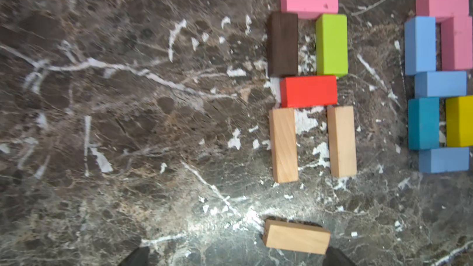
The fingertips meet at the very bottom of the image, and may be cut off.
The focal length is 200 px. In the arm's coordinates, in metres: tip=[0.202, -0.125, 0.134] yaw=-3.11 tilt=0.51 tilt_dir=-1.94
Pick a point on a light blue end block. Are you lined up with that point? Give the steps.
Light blue end block: pixel (421, 26)
Spot straight below the gripper: (213, 196)
Error right in the image ≈ 0.247 m
Error up in the image ≈ 0.183 m
Image right, in the arm's axes = (cos(yaw), sin(yaw)) = (cos(-3.11), sin(-3.11)) = (-1.000, -0.032)
Image up, in the arm's axes = (-sin(yaw), cos(yaw)) = (0.032, -1.000)
Move = error right × image right + error up × image up = 0.247 × (-1.000, -0.032) + 0.183 × (0.032, -1.000) = (-0.241, -0.191) m
Target = tip + move = (0.202, -0.125) + (-0.241, -0.191) = (-0.039, -0.316) m
Length of the move = √((-0.241)² + (-0.191)²) = 0.308 m
Lined up (within 0.02 m)? 0.308 ≥ 0.02, so no
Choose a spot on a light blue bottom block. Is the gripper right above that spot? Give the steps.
Light blue bottom block: pixel (442, 159)
Spot straight below the gripper: (213, 196)
Error right in the image ≈ 0.286 m
Error up in the image ≈ 0.033 m
Image right, in the arm's axes = (cos(yaw), sin(yaw)) = (cos(-3.11), sin(-3.11)) = (-1.000, -0.032)
Image up, in the arm's axes = (-sin(yaw), cos(yaw)) = (0.032, -1.000)
Move = error right × image right + error up × image up = 0.286 × (-1.000, -0.032) + 0.033 × (0.032, -1.000) = (-0.285, -0.042) m
Target = tip + move = (0.202, -0.125) + (-0.285, -0.042) = (-0.083, -0.167) m
Length of the move = √((-0.285)² + (-0.042)²) = 0.288 m
Lined up (within 0.02 m)? 0.288 ≥ 0.02, so no
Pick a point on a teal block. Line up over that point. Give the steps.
Teal block: pixel (422, 107)
Spot straight below the gripper: (213, 196)
Error right in the image ≈ 0.254 m
Error up in the image ≈ 0.093 m
Image right, in the arm's axes = (cos(yaw), sin(yaw)) = (cos(-3.11), sin(-3.11)) = (-1.000, -0.032)
Image up, in the arm's axes = (-sin(yaw), cos(yaw)) = (0.032, -1.000)
Move = error right × image right + error up × image up = 0.254 × (-1.000, -0.032) + 0.093 × (0.032, -1.000) = (-0.251, -0.101) m
Target = tip + move = (0.202, -0.125) + (-0.251, -0.101) = (-0.049, -0.226) m
Length of the move = √((-0.251)² + (-0.101)²) = 0.271 m
Already lined up (within 0.02 m)? 0.271 ≥ 0.02, so no
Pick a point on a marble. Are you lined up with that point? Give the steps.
Marble: pixel (119, 91)
Spot straight below the gripper: (213, 196)
Error right in the image ≈ -0.093 m
Error up in the image ≈ 0.103 m
Image right, in the arm's axes = (cos(yaw), sin(yaw)) = (cos(-3.11), sin(-3.11)) = (-1.000, -0.032)
Image up, in the arm's axes = (-sin(yaw), cos(yaw)) = (0.032, -1.000)
Move = error right × image right + error up × image up = -0.093 × (-1.000, -0.032) + 0.103 × (0.032, -1.000) = (0.096, -0.100) m
Target = tip + move = (0.202, -0.125) + (0.096, -0.100) = (0.298, -0.225) m
Length of the move = √(0.096² + (-0.100)²) = 0.139 m
Lined up (within 0.02 m)? 0.139 ≥ 0.02, so no
